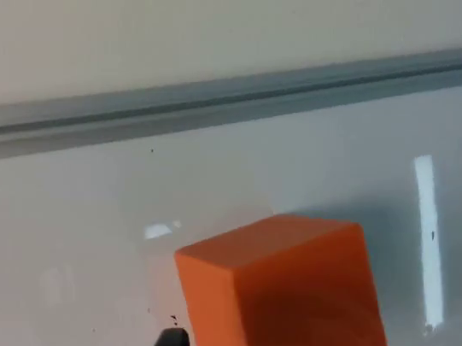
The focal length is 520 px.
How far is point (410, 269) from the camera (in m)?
0.254
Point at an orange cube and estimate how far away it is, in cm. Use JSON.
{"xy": [280, 296], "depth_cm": 16.0}
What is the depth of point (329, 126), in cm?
23.4
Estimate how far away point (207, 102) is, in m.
0.211
